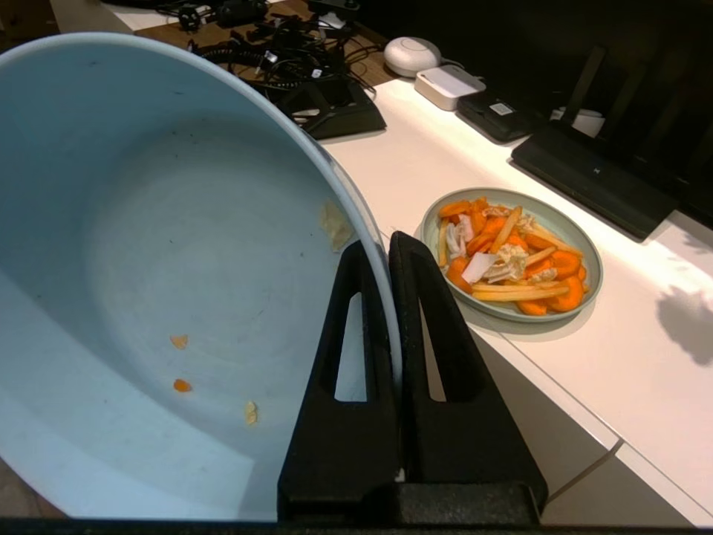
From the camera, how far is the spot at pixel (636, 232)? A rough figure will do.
60 centimeters
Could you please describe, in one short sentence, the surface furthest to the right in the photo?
It is a smooth white countertop or cabinet top.
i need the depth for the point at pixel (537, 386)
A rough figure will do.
45 centimeters
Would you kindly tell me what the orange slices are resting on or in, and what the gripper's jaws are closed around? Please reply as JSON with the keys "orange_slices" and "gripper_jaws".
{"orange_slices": "on a round plate", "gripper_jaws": "the rim of the light blue container"}
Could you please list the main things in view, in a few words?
Blue container, black gripper, plate of food, tangled cables, small electronic devices
